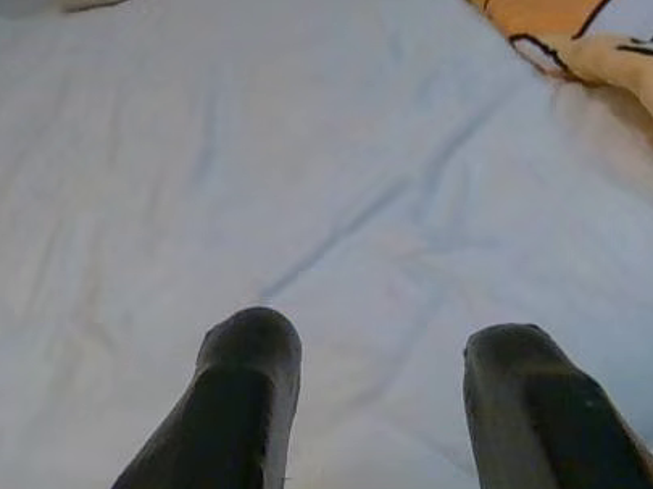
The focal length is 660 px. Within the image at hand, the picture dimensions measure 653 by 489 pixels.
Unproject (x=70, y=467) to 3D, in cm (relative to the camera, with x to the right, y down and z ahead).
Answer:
(-13.0, 11.3, 32.7)

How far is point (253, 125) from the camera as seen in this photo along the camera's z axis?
579 mm

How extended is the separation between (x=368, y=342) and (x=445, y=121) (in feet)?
0.701

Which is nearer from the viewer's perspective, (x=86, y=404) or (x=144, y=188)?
(x=86, y=404)

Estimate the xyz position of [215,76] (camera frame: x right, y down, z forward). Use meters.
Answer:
(-0.116, -0.173, 0.705)

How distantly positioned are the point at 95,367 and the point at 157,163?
9.40 inches

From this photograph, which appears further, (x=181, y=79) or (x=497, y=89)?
(x=181, y=79)

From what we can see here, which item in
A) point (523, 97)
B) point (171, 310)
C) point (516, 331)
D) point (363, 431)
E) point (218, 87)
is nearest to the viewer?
point (516, 331)

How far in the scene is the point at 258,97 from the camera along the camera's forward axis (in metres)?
0.622

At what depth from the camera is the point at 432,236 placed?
15.27 inches

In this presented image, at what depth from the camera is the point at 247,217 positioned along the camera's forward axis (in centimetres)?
45.8

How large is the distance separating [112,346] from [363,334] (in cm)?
15.2

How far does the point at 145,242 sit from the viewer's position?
1.532ft

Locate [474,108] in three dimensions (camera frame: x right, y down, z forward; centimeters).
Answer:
(10.8, -9.8, 49.0)

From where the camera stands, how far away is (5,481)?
32.9 cm

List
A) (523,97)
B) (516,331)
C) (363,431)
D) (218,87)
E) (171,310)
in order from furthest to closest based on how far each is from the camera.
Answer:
(218,87) → (523,97) → (171,310) → (363,431) → (516,331)

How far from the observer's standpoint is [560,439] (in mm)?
66

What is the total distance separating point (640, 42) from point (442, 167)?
13.9cm

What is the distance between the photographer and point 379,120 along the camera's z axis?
518 millimetres

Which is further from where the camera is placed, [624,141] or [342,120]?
[342,120]

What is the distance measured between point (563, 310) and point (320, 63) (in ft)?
1.326

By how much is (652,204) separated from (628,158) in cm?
4.4

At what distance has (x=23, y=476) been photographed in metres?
0.329
